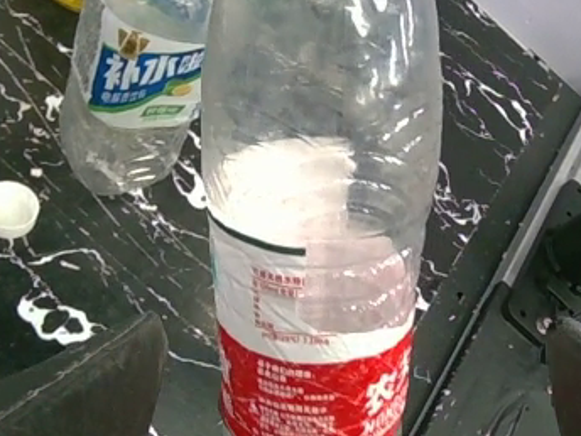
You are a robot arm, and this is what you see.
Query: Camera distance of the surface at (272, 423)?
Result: Its depth is about 18.7 centimeters.
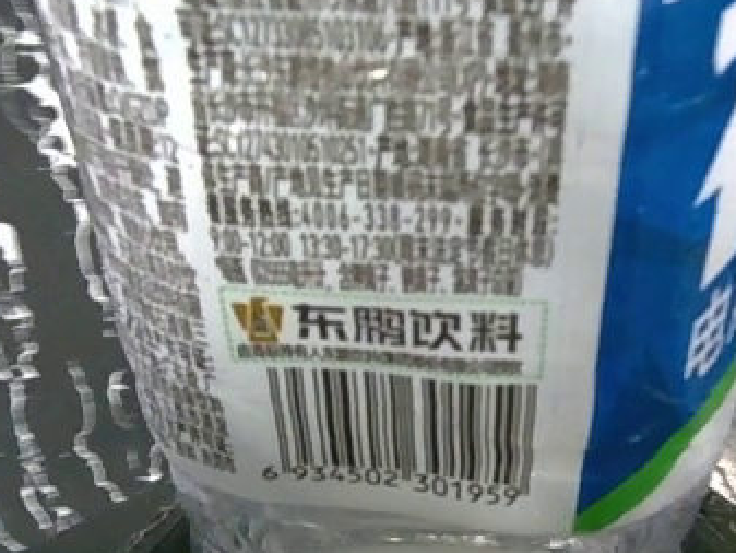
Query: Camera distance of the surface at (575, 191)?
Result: Its depth is about 6.1 centimeters.
